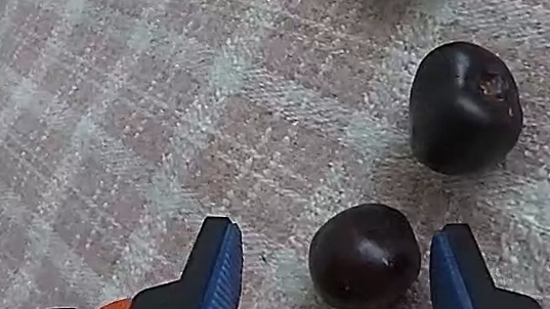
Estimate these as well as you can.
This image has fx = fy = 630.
Based on the photo, is the dark fruit at (463, 95) too wide to grip with fingers that open to 0.012 meters? Write 1 for yes and 0 for no.
=> 1
Keeping the camera still, which direction would the dark fruit at (463, 95) have to move to be centred left-to-right in the image? Answer left or right.
=> left
